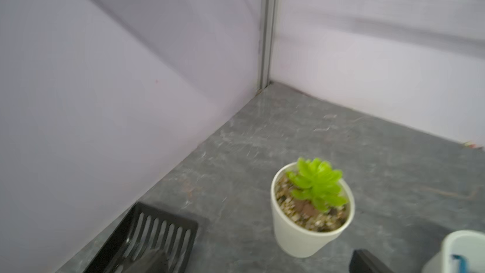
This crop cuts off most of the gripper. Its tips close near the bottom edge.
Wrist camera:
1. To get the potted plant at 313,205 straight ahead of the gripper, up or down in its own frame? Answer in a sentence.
In the gripper's frame, pointing straight at the potted plant at 313,205 requires the gripper to move down.
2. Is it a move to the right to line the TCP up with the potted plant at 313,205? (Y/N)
Y
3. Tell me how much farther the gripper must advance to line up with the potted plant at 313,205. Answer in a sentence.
Depth-wise, along the approach, the potted plant at 313,205 lies in front of the fingers by 95mm.
